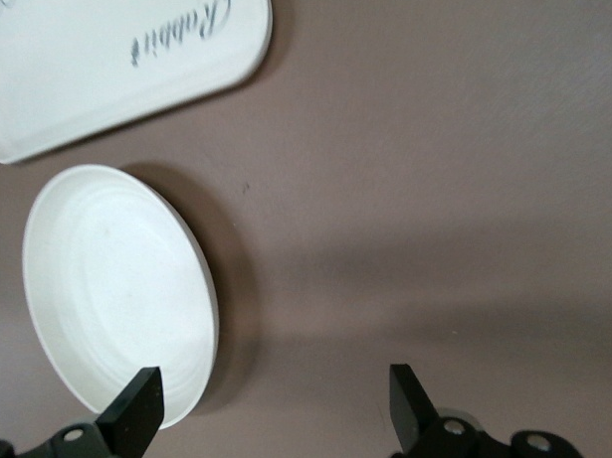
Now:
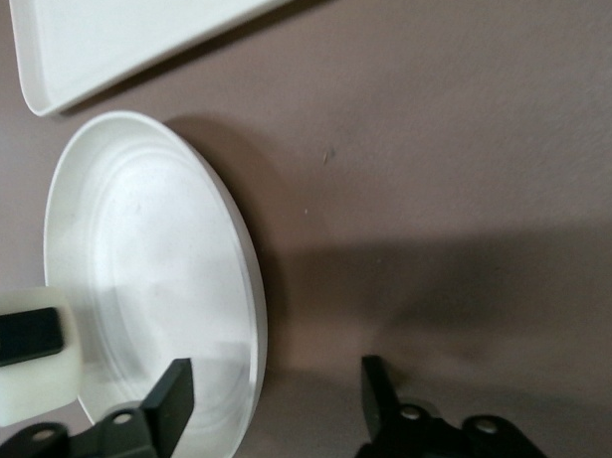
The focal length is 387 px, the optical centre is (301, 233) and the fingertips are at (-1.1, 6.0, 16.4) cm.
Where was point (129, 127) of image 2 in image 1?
[96, 175]
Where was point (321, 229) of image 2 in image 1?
[246, 236]
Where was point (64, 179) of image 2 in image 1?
[40, 216]
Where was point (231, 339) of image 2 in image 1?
[194, 324]
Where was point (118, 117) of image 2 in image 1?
[86, 170]
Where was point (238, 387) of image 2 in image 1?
[201, 353]
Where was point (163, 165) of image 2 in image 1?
[126, 199]
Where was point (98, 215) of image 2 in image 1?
[70, 240]
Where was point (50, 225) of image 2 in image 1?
[28, 252]
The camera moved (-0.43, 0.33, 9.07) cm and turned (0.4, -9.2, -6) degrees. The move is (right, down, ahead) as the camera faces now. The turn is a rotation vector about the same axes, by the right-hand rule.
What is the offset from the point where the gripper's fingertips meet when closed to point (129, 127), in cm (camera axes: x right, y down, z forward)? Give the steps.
Match in image 1: (96, 175)
Lens distortion: small
Without the rotation = (96, 175) rotated by (-0.4, 9.2, 6) degrees = (176, 165)
Disparity in x = 176 − 129 = 47 px
Pixels from centre = 176 − 301 = -125 px
Depth = (focal length × move right − pixels from centre × move ahead) / disparity = (387 × (-0.43) − (-125) × 9.07) / 47 = (-166.41 − (-1133.75)) / 47 = 967.34 / 47 = 20.6 cm
Right of the camera = (x − centre x) × depth / focal length = (129 − 301) × 20.6 / 387 = -9.2 cm
Down from the camera = (y − centre y) × depth / focal length = (127 − 233) × 20.6 / 387 = -5.6 cm
From the fingertips = (right, down, depth) − fingertips = (-9.2, -5.6, 20.6) − (-1.1, 6.0, 16.4) = (-8.1, -11.6, 4.2) cm
Between the fingers? no
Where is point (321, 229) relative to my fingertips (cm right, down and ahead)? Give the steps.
Match in image 1: (246, 236)
Lens distortion: small, but there's too little parallax to triangulate reliably
Depth by eye ≈ 16.3 cm
Right of the camera = (x − centre x) × depth / focal length = (321 − 301) × 16.3 / 387 = 0.8 cm
Down from the camera = (y − centre y) × depth / focal length = (229 − 233) × 16.3 / 387 = -0.2 cm
From the fingertips = (right, down, depth) − fingertips = (0.8, -0.2, 16.3) − (-1.1, 6.0, 16.4) = (1.9, -6.2, -0.1) cm
Between the fingers? no
